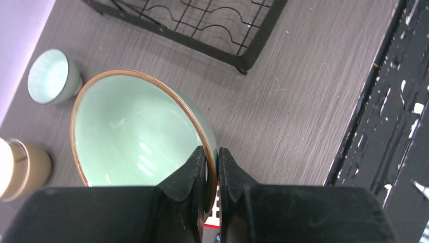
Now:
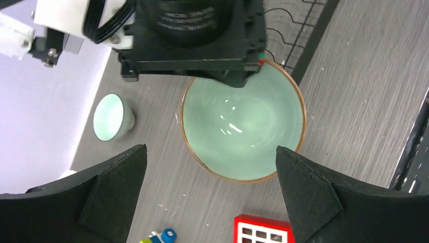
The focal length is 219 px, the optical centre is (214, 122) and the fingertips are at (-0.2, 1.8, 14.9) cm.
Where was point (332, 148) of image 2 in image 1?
[293, 107]
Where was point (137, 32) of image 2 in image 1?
out of view
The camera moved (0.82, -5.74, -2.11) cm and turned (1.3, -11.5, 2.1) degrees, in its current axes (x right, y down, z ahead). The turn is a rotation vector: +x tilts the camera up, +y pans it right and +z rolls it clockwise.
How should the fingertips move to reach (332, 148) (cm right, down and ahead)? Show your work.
Same point in image 1: (293, 107)
Lens distortion: small
With the camera's turn undone = (293, 107) rotated by (-1.3, 11.5, -2.1) degrees = (347, 107)
Shift in y = 107 − 148 = -41 px
Pixels from centre = 107 − 122 = -15 px
Depth = (focal length × move down − pixels from centre × move ahead) / shift = (219 × (-5.74) − (-15) × (-2.11)) / (-41) = (-1257.06 − 31.65) / (-41) = -1288.71 / (-41) = 31.4 cm
Right of the camera ≈ 17.0 cm
Down from the camera ≈ 3.6 cm
From the fingertips = (right, down, depth) − fingertips = (17.0, 3.6, 31.4) − (-0.2, 1.8, 14.9) = (17.2, 1.8, 16.5) cm
Would the fingertips close on that exact spot? no
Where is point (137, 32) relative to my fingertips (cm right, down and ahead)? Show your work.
Same point in image 1: out of view, so can't triangulate
Depth ≈ 13.6 cm
Right of the camera = (x − centre x) × depth / focal length = (137 − 214) × 13.6 / 219 = -4.8 cm
Down from the camera = (y − centre y) × depth / focal length = (32 − 122) × 13.6 / 219 = -5.6 cm
From the fingertips = (right, down, depth) − fingertips = (-4.8, -5.6, 13.6) − (-0.2, 1.8, 14.9) = (-4.6, -7.4, -1.3) cm
Would the fingertips close on that exact spot? no
